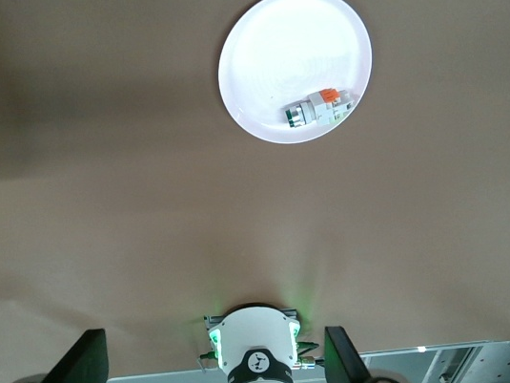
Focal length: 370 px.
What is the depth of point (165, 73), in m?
0.449
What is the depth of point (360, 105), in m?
0.493
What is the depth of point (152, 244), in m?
0.618
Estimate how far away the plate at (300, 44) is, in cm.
42.7
